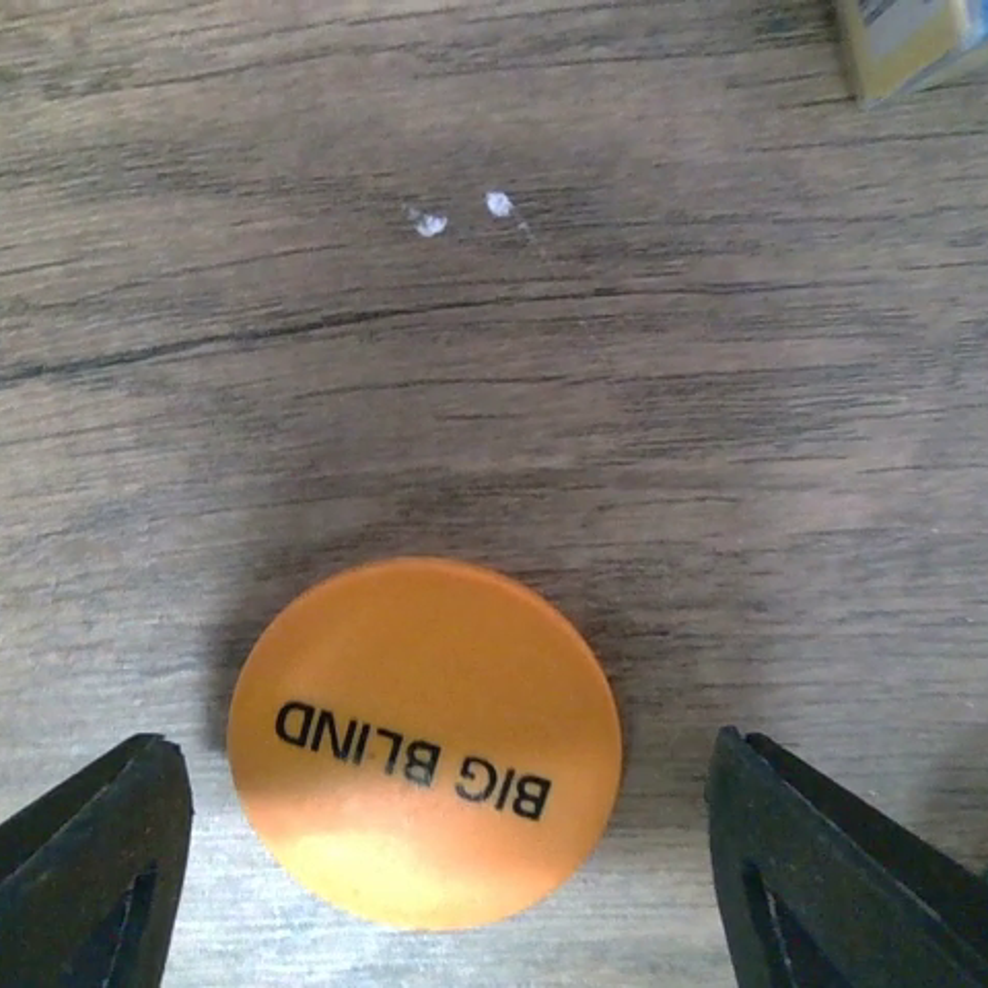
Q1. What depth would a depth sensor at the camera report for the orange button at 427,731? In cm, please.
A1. 9.7

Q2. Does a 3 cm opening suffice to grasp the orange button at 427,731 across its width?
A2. no

